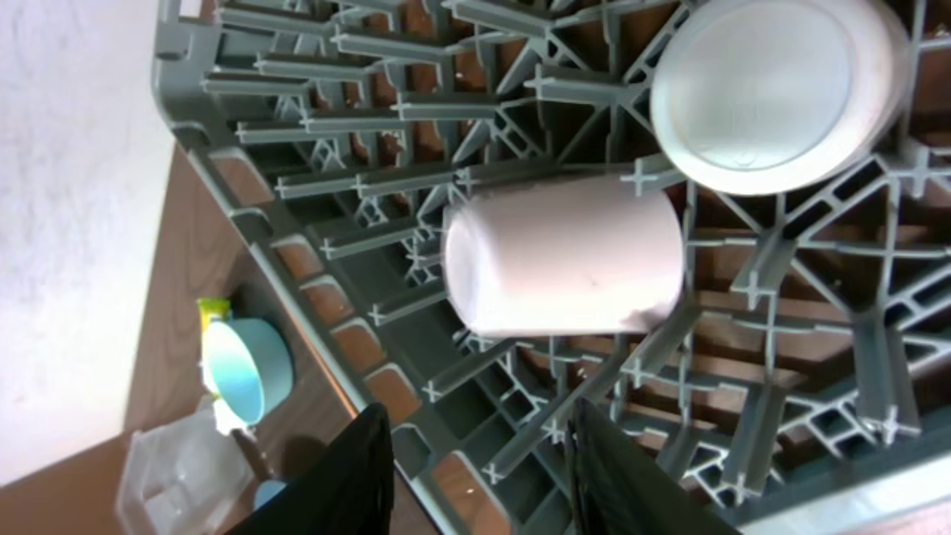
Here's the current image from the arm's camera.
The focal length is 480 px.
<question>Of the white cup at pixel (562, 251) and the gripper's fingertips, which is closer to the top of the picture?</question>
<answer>The white cup at pixel (562, 251).</answer>
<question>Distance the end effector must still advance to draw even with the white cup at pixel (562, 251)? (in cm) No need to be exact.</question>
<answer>Approximately 10 centimetres.</answer>
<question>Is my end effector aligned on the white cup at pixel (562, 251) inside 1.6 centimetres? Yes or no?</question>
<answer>No.</answer>
